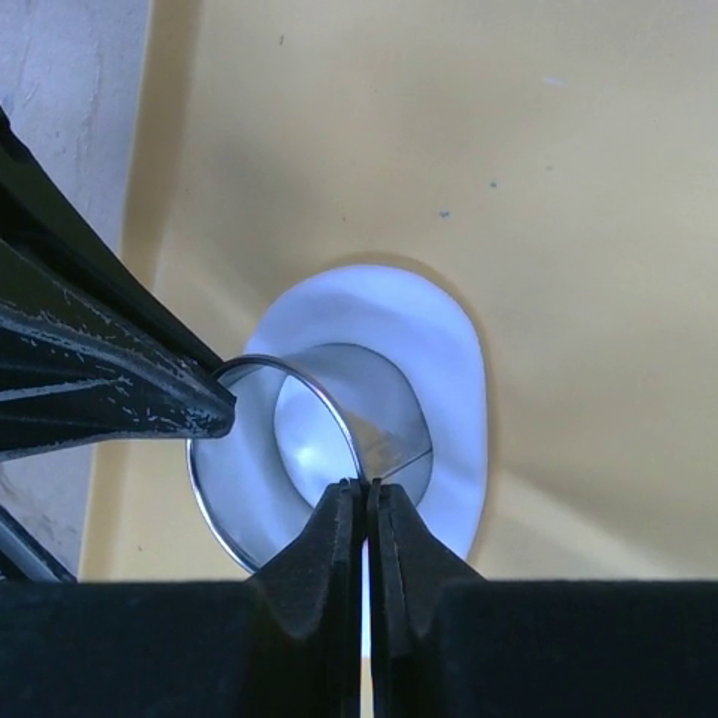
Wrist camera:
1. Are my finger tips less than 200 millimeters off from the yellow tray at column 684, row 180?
yep
